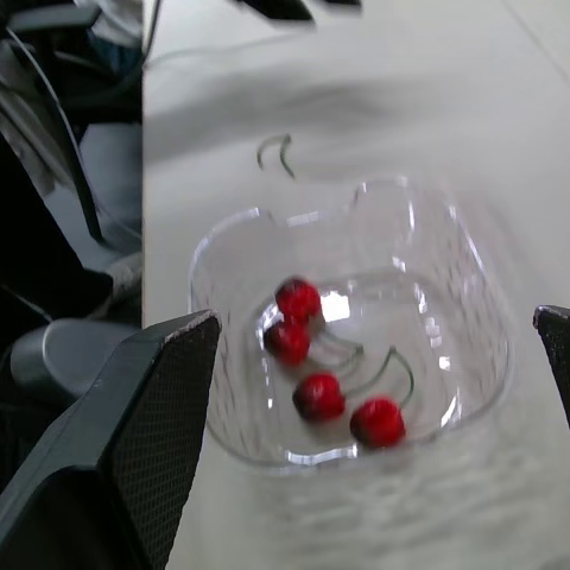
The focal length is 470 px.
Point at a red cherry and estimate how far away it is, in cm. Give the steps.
Position in the image: (317, 398)
Endpoints: (296, 406), (340, 389)
Span in pixels = √((340 - 296)² + (406 - 389)²) = 47 px
True span ≈ 2.9 cm
Distance = focal length × true span / span in pixels = 470 × 2.9 / 47 = 29.0 cm
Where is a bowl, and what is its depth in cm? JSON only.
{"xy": [391, 260], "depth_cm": 33.7}
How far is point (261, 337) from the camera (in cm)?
32.0
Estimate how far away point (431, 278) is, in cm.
32.4
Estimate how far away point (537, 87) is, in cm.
41.0
